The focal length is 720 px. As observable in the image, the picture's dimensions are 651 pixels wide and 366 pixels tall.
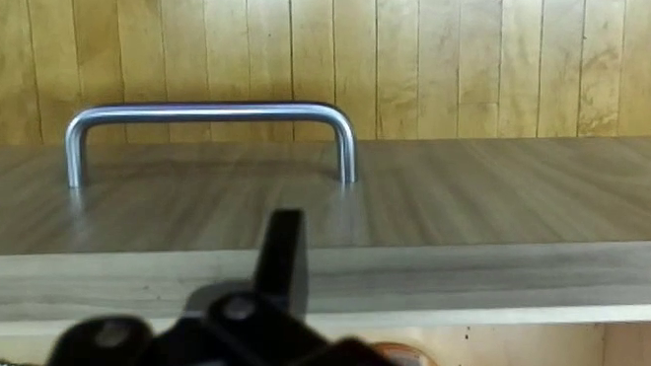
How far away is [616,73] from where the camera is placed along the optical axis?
0.97 meters

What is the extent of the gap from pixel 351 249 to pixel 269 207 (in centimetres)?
4.7

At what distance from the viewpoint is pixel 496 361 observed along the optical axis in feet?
1.10

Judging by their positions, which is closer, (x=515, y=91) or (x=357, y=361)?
(x=357, y=361)

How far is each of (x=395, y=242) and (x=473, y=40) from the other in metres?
0.79

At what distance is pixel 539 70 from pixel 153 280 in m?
0.85

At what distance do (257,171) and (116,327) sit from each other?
180 millimetres

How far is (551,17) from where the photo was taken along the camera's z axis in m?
0.95

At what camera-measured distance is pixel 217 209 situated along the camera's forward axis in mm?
243

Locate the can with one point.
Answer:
(418,361)

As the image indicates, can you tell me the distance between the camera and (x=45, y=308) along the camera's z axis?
0.21 meters

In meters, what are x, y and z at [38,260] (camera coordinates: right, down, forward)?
(-0.080, 0.022, 0.209)

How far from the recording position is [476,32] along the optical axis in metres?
0.95

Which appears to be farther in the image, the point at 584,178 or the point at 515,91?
the point at 515,91

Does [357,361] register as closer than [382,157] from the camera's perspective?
Yes

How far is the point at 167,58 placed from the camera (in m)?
0.96

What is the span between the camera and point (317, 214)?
0.23 meters

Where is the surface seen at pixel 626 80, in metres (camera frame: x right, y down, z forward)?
(0.414, -0.141, 0.969)
